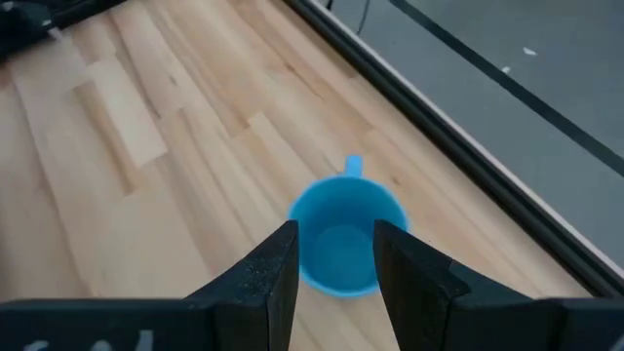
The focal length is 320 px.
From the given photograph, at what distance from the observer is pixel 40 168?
376mm

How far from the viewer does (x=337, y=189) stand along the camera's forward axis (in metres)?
0.256

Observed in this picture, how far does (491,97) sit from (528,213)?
1.293 meters

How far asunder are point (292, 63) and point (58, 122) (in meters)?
0.313

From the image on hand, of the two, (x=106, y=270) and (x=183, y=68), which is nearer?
(x=106, y=270)

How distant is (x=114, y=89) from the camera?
0.427 metres

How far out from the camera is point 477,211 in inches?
12.83

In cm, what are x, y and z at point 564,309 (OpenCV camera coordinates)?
(2.9, 1.5, 3.5)

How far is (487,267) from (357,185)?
6.40 inches

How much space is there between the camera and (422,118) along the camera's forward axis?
36.3cm

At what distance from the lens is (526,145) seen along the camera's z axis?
1275mm

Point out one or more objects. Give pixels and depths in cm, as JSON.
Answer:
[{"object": "blue mug", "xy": [340, 239], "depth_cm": 31.3}]

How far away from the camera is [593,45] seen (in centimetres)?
146.9

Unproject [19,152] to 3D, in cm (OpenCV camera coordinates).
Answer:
(-35.9, -3.2, 38.8)

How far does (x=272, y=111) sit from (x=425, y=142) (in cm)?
18.8

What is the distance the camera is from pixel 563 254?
0.297 meters

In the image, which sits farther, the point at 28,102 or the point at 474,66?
the point at 474,66

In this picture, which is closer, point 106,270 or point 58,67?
point 106,270
